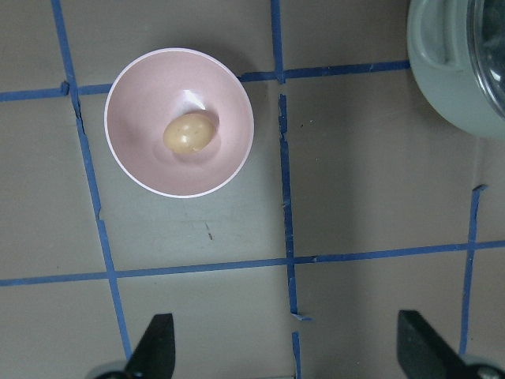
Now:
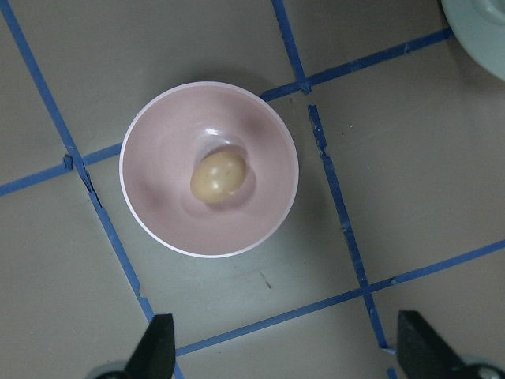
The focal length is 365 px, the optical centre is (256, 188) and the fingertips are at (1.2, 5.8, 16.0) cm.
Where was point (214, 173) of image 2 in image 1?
[186, 129]
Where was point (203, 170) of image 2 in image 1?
[177, 125]
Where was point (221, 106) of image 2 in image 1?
[204, 75]
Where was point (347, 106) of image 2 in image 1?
[311, 103]
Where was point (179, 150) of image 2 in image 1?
[161, 103]
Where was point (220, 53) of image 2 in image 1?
[217, 30]
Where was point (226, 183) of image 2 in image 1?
[193, 140]
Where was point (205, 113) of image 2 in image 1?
[190, 77]
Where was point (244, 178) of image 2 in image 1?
[210, 140]
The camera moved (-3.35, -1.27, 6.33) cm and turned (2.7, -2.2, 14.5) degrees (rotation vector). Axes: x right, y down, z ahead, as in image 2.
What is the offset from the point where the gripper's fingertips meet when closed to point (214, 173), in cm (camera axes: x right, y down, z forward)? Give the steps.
Match in image 1: (186, 129)
Lens distortion: small
With the camera's turn undone = (186, 129) rotated by (-2.7, 2.2, -14.5) degrees = (190, 164)
Disparity in x = 190 - 214 = -24 px
Pixels from centre = 190 - 256 = -66 px
Depth = (focal length * move right - pixels from centre * move ahead) / disparity = (365 * (-3.35) - (-66) * 6.33) / (-24) = (-1222.75 - (-417.78)) / (-24) = -804.97 / (-24) = 33.5 cm
Right of the camera = (x - centre x) * depth / focal length = (214 - 256) * 33.5 / 365 = -3.9 cm
Down from the camera = (y - centre y) * depth / focal length = (173 - 188) * 33.5 / 365 = -1.4 cm
From the fingertips = (right, down, depth) - fingertips = (-3.9, -1.4, 33.5) - (1.2, 5.8, 16.0) = (-5.1, -7.2, 17.5) cm
If I closed now, would that point be between the fingertips? no
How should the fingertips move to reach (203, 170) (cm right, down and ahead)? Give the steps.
Match in image 1: (177, 125)
Lens distortion: small
With the camera's turn undone = (177, 125) rotated by (-2.7, 2.2, -14.5) degrees = (181, 163)
Disparity in x = 181 - 203 = -22 px
Pixels from centre = 181 - 256 = -75 px
Depth = (focal length * move right - pixels from centre * move ahead) / disparity = (365 * (-3.35) - (-75) * 6.33) / (-22) = (-1222.75 - (-474.75)) / (-22) = -748 / (-22) = 34.0 cm
Right of the camera = (x - centre x) * depth / focal length = (203 - 256) * 34.0 / 365 = -4.9 cm
Down from the camera = (y - centre y) * depth / focal length = (170 - 188) * 34.0 / 365 = -1.7 cm
From the fingertips = (right, down, depth) - fingertips = (-4.9, -1.7, 34.0) - (1.2, 5.8, 16.0) = (-6.1, -7.5, 18.0) cm
If I closed now, would that point be between the fingertips? no
